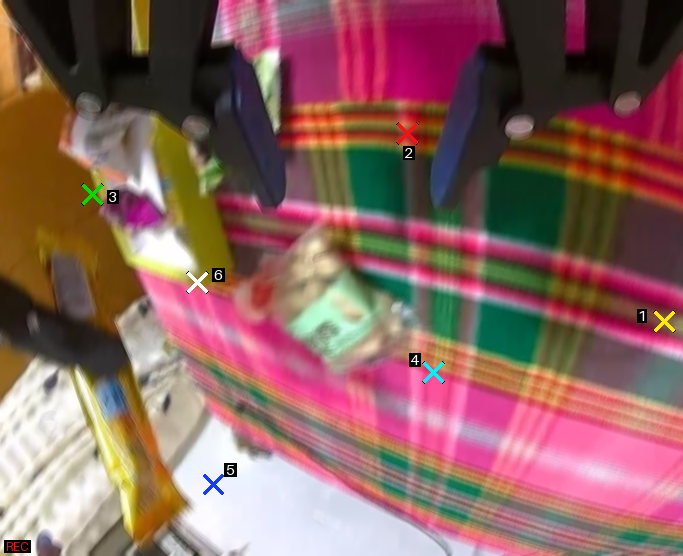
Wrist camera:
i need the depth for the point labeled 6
Approximately 28.8 centimetres.
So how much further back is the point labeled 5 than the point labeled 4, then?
Approximately 45.1 centimetres.
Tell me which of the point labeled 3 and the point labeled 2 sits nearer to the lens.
The point labeled 2.
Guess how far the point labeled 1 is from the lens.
Approximately 13.1 centimetres.
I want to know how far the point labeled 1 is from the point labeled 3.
Approximately 116.2 centimetres.
